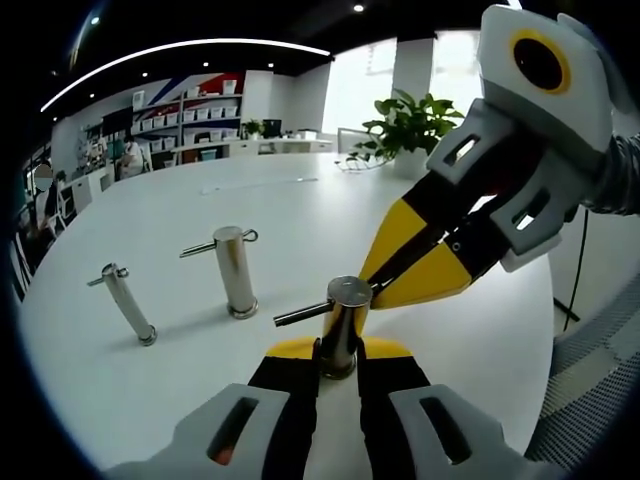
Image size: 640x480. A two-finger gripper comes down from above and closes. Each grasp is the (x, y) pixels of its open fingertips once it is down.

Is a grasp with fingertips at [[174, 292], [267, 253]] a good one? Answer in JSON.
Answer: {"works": true}

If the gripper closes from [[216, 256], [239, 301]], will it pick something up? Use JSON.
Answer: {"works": true}

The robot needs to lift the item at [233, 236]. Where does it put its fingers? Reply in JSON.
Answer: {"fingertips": [[175, 288], [275, 264]]}

